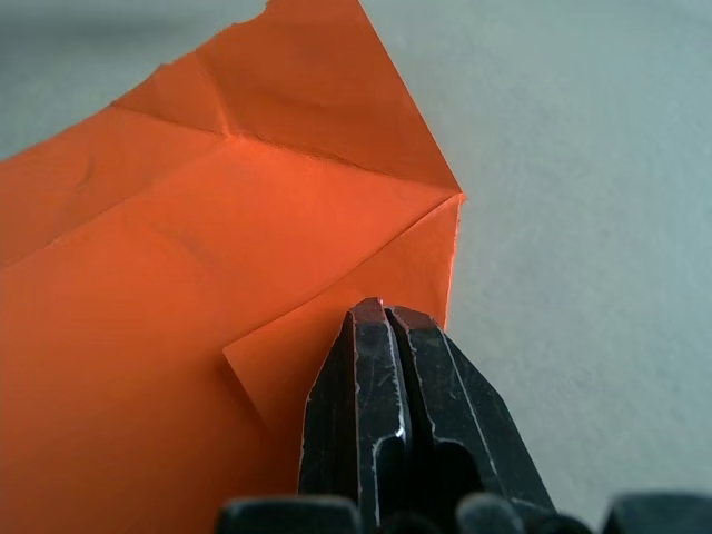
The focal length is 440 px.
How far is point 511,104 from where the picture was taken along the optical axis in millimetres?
150

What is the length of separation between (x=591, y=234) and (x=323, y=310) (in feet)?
0.264

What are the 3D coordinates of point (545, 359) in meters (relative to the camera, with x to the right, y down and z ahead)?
(0.048, 0.024, 0.109)

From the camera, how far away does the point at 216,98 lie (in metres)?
0.143

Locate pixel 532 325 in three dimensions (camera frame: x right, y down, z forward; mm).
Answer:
(46, 16, 113)

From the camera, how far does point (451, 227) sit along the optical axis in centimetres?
12.3

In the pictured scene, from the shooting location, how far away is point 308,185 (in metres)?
0.127

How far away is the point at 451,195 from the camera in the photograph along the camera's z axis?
0.128m

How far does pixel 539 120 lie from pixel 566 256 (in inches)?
2.05

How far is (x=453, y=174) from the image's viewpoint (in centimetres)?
13.7

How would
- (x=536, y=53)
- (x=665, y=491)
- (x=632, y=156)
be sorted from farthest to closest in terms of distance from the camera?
(x=536, y=53) > (x=632, y=156) > (x=665, y=491)

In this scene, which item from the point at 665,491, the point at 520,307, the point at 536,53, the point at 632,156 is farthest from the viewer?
the point at 536,53

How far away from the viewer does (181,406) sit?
9.6 cm

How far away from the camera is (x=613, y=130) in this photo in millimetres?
142

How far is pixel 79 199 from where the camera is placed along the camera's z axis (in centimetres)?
12.7

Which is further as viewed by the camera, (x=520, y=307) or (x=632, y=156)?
(x=632, y=156)

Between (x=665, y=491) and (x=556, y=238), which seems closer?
(x=665, y=491)

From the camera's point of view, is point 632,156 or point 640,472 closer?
point 640,472

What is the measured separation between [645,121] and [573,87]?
0.026 meters

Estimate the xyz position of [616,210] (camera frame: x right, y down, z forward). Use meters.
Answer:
(0.077, -0.016, 0.128)

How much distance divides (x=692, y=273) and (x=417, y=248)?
7.5 centimetres

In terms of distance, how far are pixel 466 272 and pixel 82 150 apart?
0.405ft

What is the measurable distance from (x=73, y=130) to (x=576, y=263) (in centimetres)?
16.1
